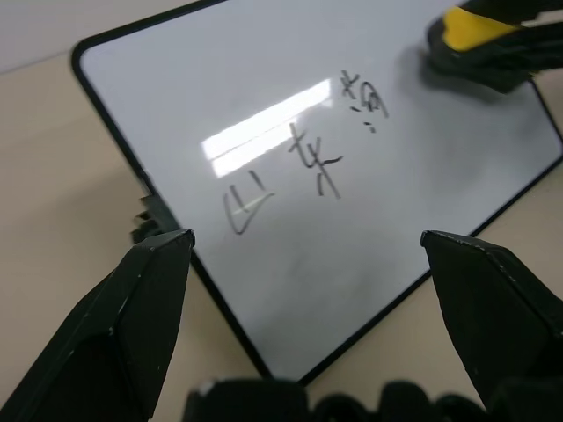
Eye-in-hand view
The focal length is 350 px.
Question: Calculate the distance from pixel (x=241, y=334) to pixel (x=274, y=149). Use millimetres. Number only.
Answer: 101

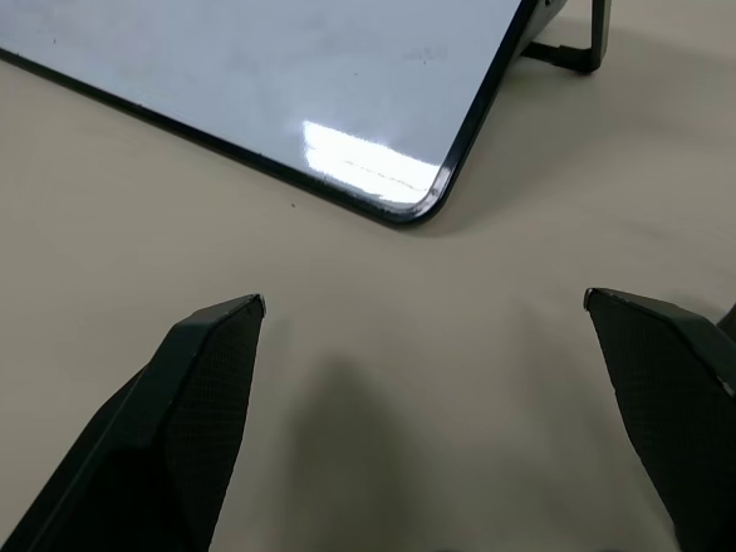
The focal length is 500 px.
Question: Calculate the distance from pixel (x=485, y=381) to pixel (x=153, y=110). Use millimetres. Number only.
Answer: 173

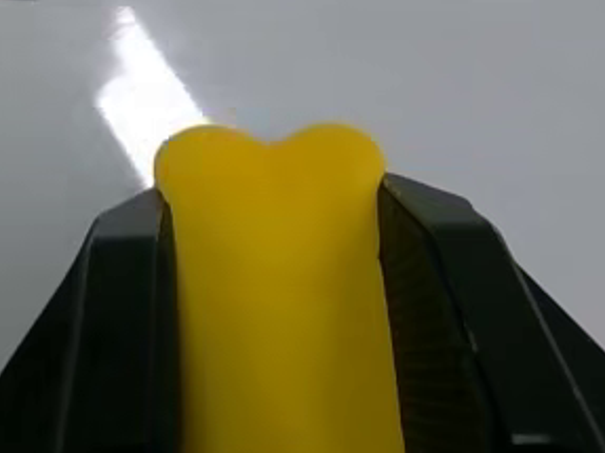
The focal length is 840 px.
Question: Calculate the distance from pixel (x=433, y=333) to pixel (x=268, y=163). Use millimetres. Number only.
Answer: 34

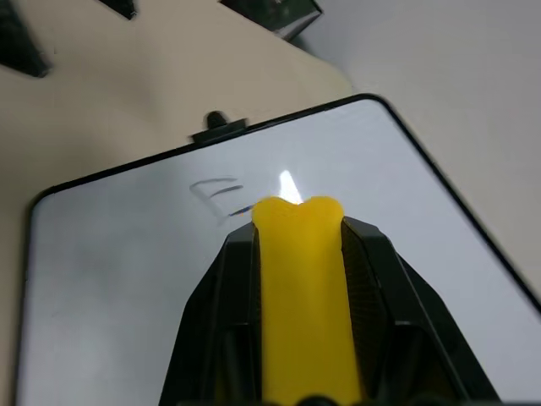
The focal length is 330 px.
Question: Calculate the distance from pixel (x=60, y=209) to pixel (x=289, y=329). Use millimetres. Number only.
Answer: 142

